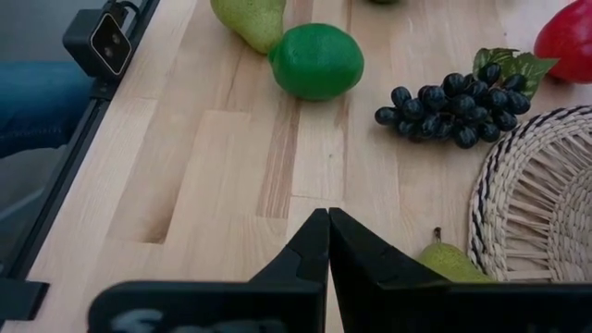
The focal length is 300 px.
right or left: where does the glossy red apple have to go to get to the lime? Left
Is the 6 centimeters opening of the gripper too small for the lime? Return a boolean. True
